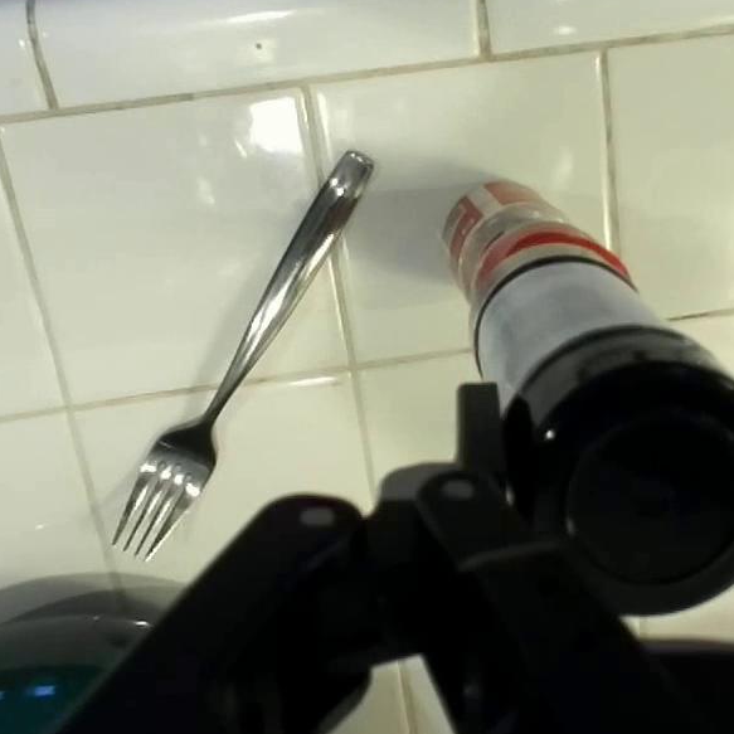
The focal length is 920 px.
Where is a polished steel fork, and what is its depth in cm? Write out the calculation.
Location: (268, 326)
Opposite edges: (125, 550), (369, 158)
Span in pixels = sqrt((369 - 125)**2 + (550 - 158)**2) = 462 px
Physical span ~ 18.4 cm
Depth = focal length * physical span / span in pixels = 920 * 18.4 / 462 = 36.6 cm
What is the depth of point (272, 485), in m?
0.378
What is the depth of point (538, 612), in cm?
9.2
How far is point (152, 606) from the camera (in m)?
0.385
